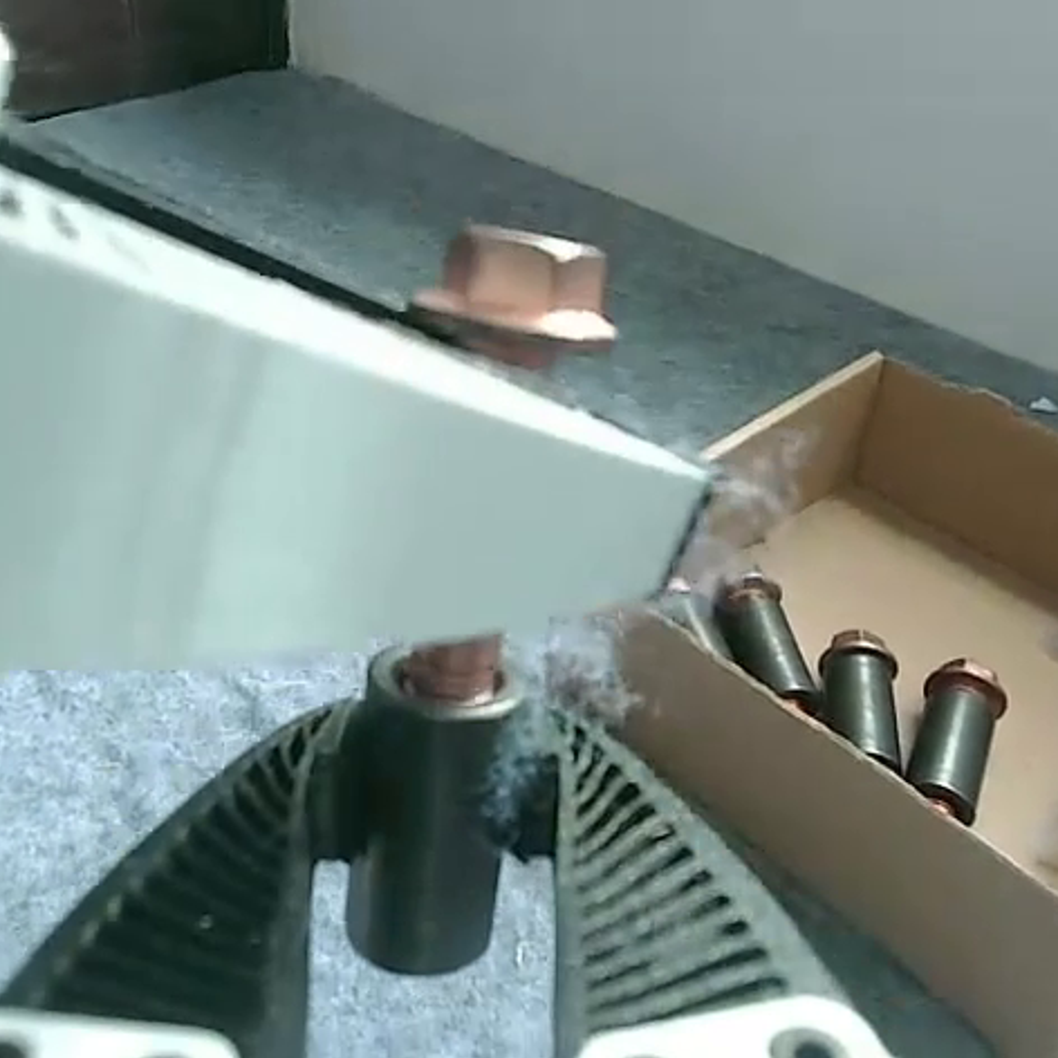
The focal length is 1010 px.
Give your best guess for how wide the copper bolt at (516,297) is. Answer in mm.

16 millimetres

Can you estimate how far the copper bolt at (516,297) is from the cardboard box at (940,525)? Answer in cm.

29.0 centimetres

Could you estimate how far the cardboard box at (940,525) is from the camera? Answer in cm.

34.1 centimetres

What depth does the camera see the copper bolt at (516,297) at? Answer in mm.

92 millimetres

